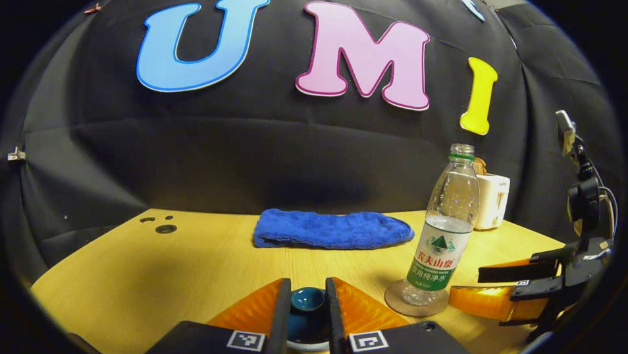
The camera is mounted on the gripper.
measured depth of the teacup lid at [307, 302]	4.4 inches
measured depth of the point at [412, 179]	20.4 inches
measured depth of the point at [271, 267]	11.6 inches
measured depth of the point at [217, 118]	15.3 inches
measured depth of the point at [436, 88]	16.9 inches
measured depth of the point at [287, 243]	14.6 inches
